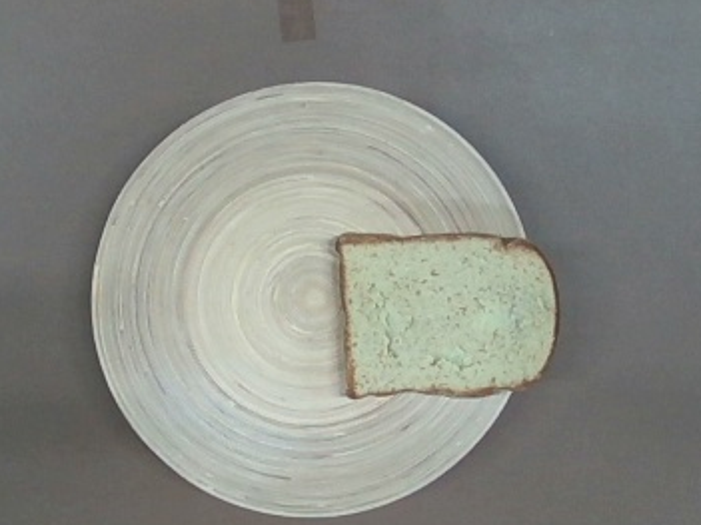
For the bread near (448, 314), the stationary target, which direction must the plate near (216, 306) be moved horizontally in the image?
Right.
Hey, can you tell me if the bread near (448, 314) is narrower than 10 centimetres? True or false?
False.
